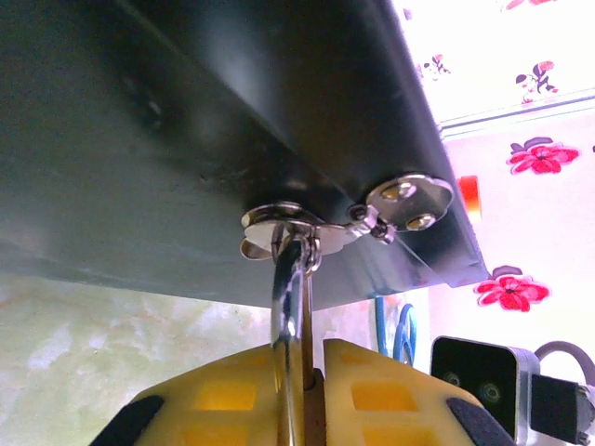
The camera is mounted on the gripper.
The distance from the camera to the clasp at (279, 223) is 2.7 inches.
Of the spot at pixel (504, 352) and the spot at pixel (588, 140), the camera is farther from the spot at pixel (588, 140).
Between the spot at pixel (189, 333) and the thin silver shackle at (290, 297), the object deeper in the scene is the spot at pixel (189, 333).
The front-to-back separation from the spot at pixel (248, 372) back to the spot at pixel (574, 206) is 23.3 inches.
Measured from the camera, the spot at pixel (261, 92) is 1.8 inches away.
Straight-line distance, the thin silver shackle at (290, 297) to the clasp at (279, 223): 0.6 inches.
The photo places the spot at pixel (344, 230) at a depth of 3.1 inches.
